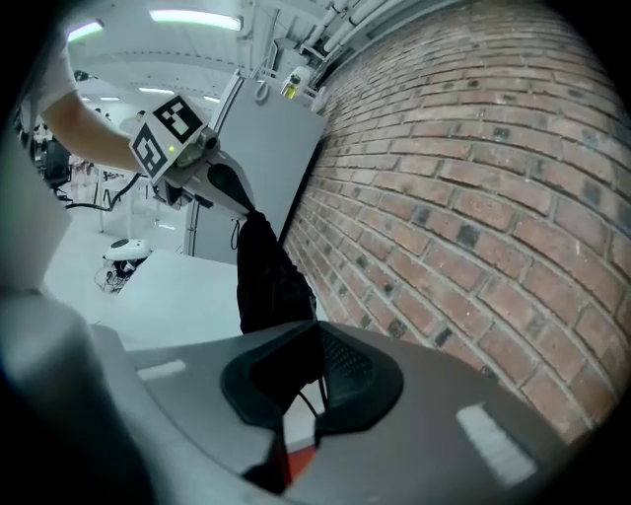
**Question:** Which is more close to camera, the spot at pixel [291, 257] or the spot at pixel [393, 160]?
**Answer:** spot at pixel [393, 160]

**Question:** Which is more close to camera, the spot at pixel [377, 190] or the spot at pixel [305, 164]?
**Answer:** spot at pixel [377, 190]

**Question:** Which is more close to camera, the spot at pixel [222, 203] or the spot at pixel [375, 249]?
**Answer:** spot at pixel [222, 203]

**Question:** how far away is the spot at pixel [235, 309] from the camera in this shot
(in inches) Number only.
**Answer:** 13.8

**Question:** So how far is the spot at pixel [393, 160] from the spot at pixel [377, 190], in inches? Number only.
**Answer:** 4.1

